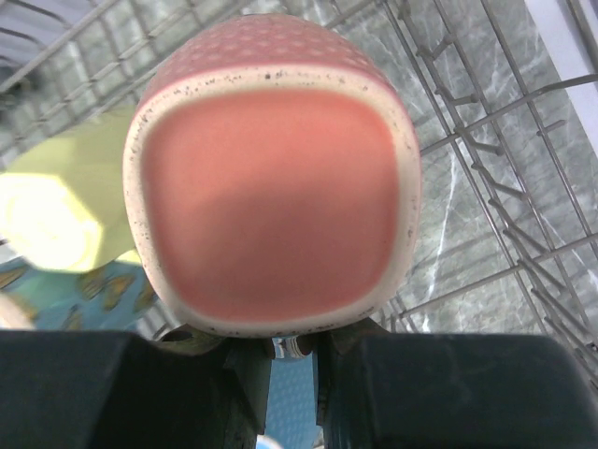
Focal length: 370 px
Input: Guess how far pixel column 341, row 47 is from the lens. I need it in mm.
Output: 75 millimeters
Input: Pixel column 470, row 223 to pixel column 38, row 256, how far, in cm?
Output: 30.1 centimeters
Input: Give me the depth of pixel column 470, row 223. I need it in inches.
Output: 12.0 inches
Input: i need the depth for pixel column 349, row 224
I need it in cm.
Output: 7.4 centimeters
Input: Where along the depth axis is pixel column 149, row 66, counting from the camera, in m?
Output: 0.303 meters
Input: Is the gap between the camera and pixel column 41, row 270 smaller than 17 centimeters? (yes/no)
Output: No
